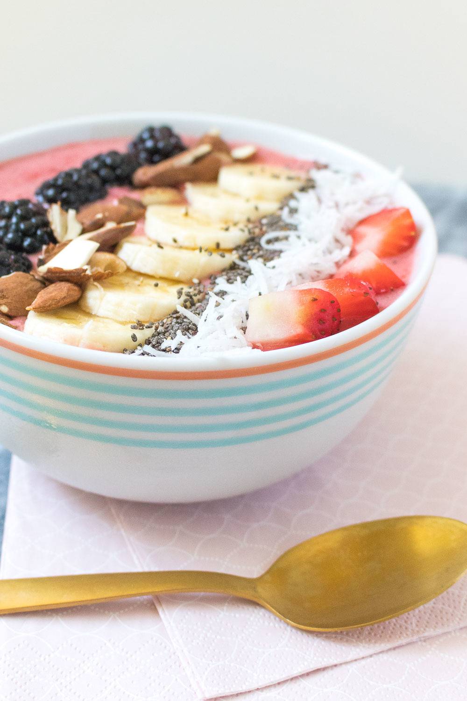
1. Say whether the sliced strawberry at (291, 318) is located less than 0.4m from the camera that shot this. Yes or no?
yes
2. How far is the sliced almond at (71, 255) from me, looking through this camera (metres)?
0.326m
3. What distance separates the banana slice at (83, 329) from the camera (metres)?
0.299m
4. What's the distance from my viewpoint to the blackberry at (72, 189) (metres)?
0.373m
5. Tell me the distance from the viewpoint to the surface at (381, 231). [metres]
0.349m
